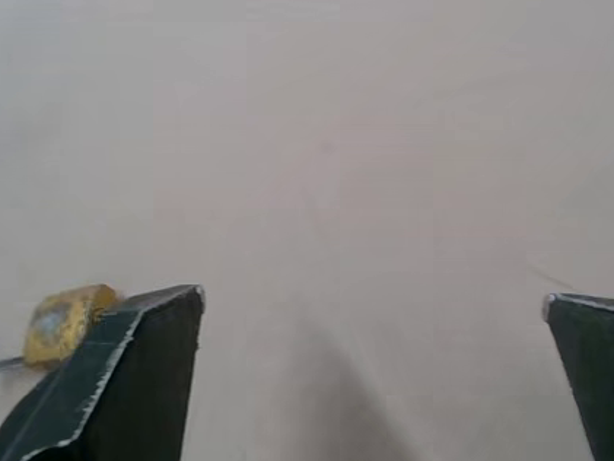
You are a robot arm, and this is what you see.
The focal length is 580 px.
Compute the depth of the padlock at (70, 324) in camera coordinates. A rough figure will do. 6 in.
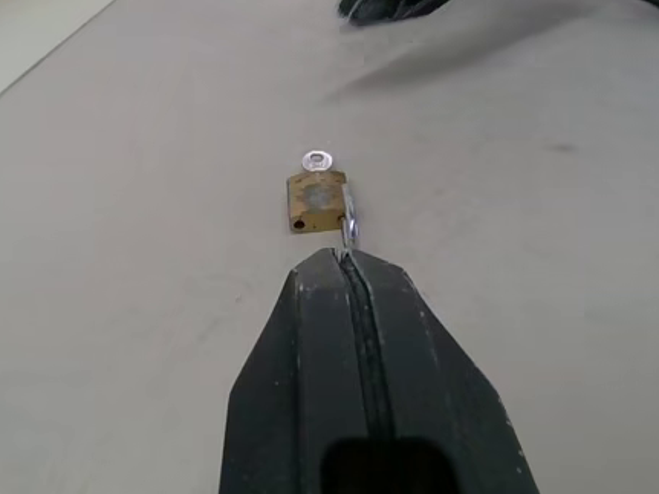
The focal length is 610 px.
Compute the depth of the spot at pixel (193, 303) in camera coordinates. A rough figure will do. 8 in.
